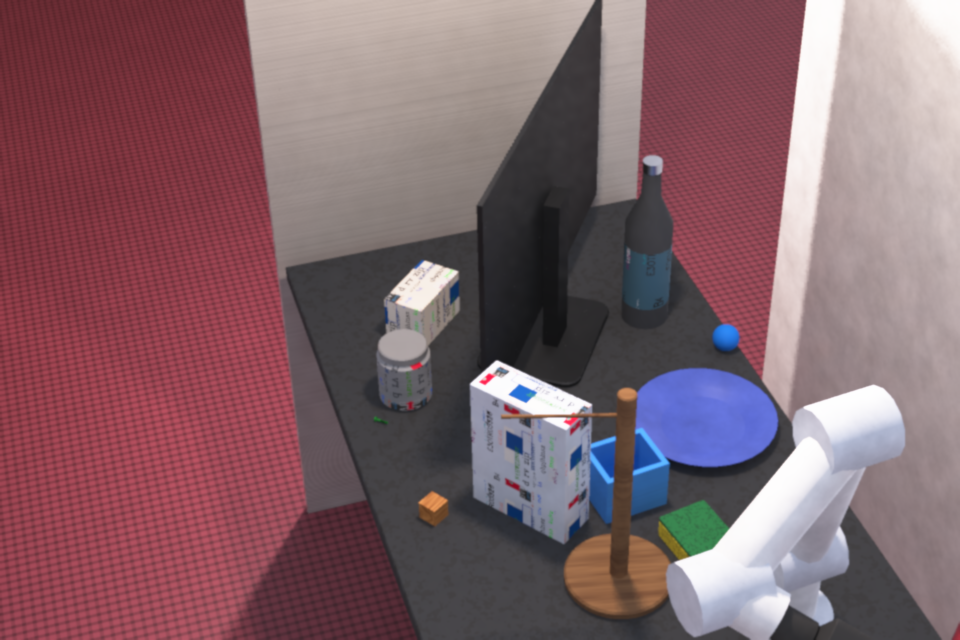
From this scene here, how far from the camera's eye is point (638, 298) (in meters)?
2.574

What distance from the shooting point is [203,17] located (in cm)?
479.5

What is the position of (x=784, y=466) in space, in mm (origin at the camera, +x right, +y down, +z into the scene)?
(345, 166, 1818)

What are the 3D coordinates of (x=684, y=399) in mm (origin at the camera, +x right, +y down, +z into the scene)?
(315, 122, 2468)

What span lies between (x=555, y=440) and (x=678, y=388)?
1.339 feet

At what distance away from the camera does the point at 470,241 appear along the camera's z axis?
2.812m

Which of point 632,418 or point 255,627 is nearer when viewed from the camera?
point 632,418

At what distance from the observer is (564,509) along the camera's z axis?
219.7 cm

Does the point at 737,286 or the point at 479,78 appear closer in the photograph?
the point at 479,78

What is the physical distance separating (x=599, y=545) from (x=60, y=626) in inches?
47.84

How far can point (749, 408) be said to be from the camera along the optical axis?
8.006 ft

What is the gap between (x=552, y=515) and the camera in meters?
2.221

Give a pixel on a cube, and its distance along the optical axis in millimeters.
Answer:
[433,508], 2260 millimeters

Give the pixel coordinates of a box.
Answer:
(530, 451)

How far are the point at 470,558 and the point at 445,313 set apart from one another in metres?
0.518

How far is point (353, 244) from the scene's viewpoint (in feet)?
9.205

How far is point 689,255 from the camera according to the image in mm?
3809

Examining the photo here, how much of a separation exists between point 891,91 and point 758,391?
536 millimetres
